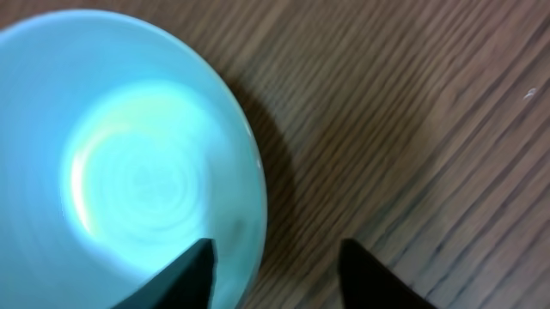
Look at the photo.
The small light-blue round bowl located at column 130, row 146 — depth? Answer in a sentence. The photo places the small light-blue round bowl located at column 130, row 146 at a depth of 12.1 cm.
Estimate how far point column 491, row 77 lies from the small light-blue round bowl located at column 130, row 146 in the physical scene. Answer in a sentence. A string stretched from the small light-blue round bowl located at column 130, row 146 to point column 491, row 77 would measure 15.8 cm.
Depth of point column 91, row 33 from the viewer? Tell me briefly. The depth of point column 91, row 33 is 9.5 cm.
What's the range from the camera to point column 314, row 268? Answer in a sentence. The camera is separated from point column 314, row 268 by 12.9 cm.
